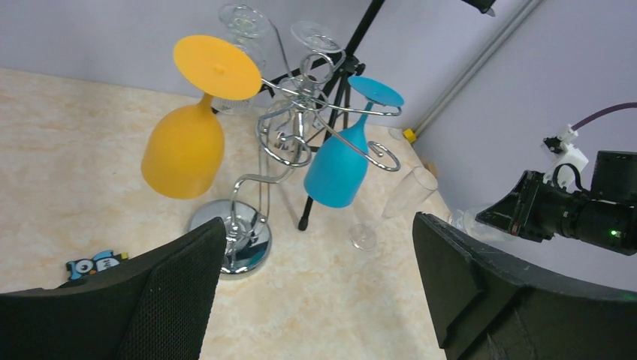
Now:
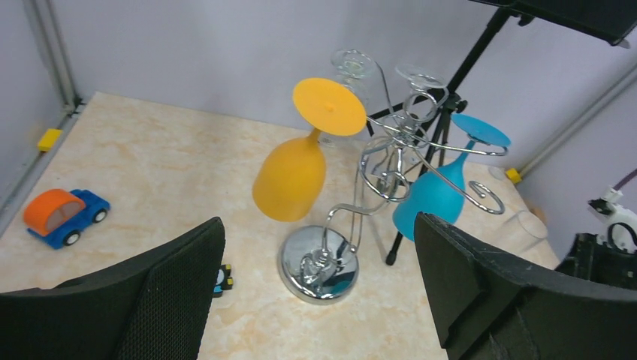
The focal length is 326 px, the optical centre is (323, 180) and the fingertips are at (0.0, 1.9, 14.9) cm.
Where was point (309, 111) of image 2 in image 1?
[195, 74]
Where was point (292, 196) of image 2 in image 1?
[189, 170]
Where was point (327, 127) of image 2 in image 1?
[218, 91]
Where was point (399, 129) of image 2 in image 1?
[298, 92]
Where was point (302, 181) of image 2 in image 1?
[198, 153]
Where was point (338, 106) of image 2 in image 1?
[229, 67]
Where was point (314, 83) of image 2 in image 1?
[199, 41]
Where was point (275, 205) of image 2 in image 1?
[171, 182]
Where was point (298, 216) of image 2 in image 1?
[199, 191]
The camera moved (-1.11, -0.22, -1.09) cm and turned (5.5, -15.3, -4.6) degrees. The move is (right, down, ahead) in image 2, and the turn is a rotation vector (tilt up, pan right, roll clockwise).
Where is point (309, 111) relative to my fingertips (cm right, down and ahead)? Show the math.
Same point in image 1: (195, 74)
Lens distortion: small, but the parallax is too slight for a reliable depth
Estimated depth ≈ 29.5 cm
Right of the camera = (x - centre x) × depth / focal length = (309 - 323) × 29.5 / 326 = -1.3 cm
Down from the camera = (y - centre y) × depth / focal length = (111 - 180) × 29.5 / 326 = -6.2 cm
From the fingertips = (right, down, depth) - fingertips = (-1.3, -6.2, 29.5) - (0.0, 1.9, 14.9) = (-1.3, -8.1, 14.6) cm
Is that point where the fingertips would close? no
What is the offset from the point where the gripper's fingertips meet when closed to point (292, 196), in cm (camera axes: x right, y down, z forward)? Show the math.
Same point in image 1: (189, 170)
Lens distortion: small, but the parallax is too slight for a reliable depth
Estimated depth ≈ 36.4 cm
Right of the camera = (x - centre x) × depth / focal length = (292 - 323) × 36.4 / 326 = -3.5 cm
Down from the camera = (y - centre y) × depth / focal length = (196 - 180) × 36.4 / 326 = 1.8 cm
From the fingertips = (right, down, depth) - fingertips = (-3.5, 1.8, 36.4) - (0.0, 1.9, 14.9) = (-3.5, -0.1, 21.5) cm
Is that point where the fingertips would close? no
